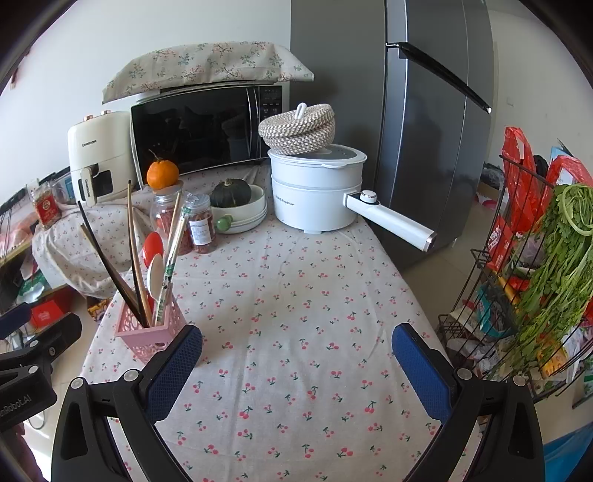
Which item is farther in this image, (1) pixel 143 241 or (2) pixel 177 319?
(1) pixel 143 241

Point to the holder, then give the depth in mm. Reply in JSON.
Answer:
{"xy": [149, 332], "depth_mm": 197}

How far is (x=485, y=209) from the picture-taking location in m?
1.63

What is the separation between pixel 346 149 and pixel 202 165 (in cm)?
40.4

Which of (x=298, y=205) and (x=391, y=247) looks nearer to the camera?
(x=298, y=205)

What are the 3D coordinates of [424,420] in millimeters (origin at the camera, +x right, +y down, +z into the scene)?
(155, 195, 196)

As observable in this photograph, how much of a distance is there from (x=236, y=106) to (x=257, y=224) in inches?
13.97

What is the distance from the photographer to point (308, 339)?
31.5 cm

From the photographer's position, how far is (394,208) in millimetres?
602

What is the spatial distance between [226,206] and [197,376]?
0.36 meters

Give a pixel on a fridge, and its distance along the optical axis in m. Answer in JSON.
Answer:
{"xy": [426, 111], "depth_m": 0.455}

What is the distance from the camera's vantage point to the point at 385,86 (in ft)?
1.41

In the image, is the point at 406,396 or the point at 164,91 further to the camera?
the point at 164,91

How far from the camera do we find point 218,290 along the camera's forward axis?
1.266 feet

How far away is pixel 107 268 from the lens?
209mm

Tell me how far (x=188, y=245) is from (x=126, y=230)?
28.8 centimetres

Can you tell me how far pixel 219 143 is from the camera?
1.868 ft

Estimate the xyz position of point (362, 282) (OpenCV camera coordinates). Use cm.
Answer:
(11.8, 4.0, 40.7)

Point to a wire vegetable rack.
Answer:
[537,278]

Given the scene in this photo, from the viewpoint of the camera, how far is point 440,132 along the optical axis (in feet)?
1.74
